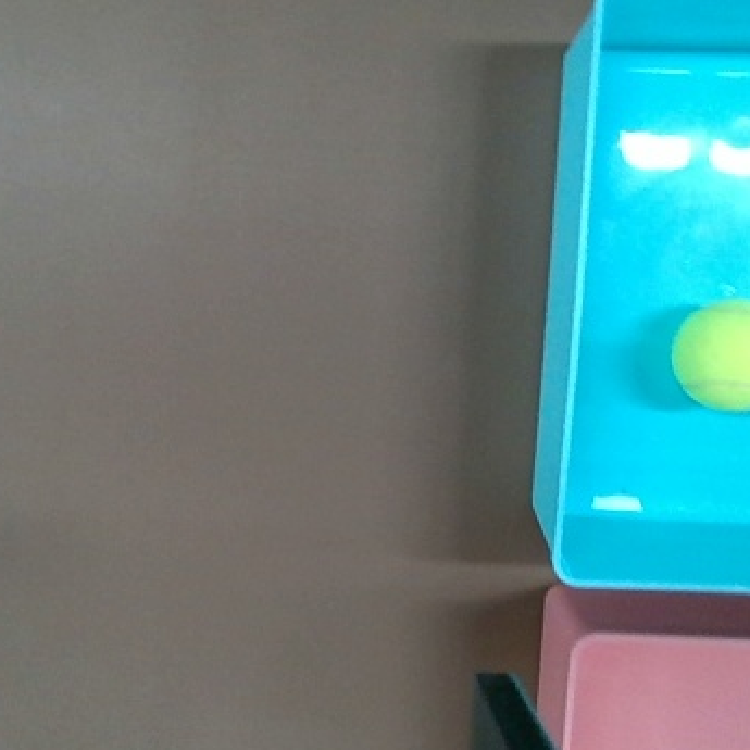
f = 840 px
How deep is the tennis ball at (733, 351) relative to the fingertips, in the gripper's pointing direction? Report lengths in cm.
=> 32.1 centimetres
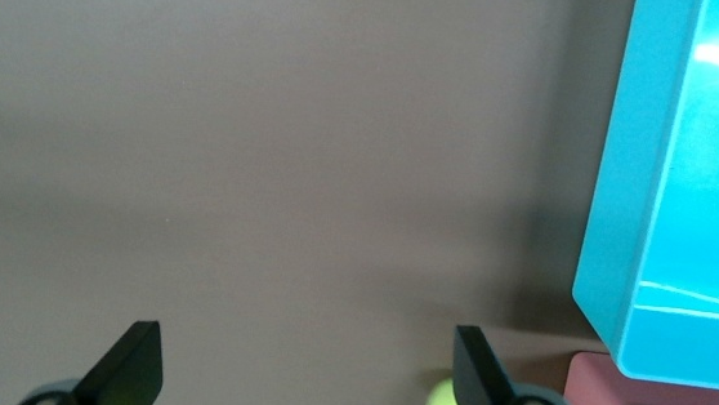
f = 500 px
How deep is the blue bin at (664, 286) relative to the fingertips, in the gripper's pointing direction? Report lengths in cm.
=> 26.4 centimetres
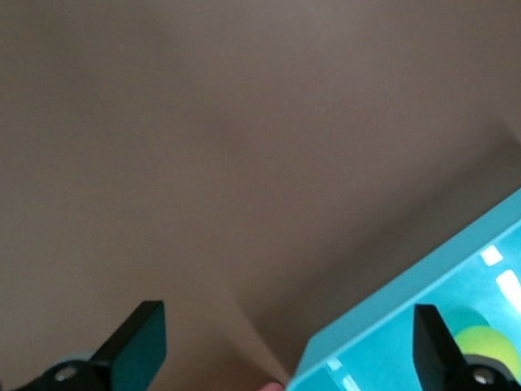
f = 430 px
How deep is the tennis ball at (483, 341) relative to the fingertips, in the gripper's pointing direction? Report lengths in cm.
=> 22.3 centimetres
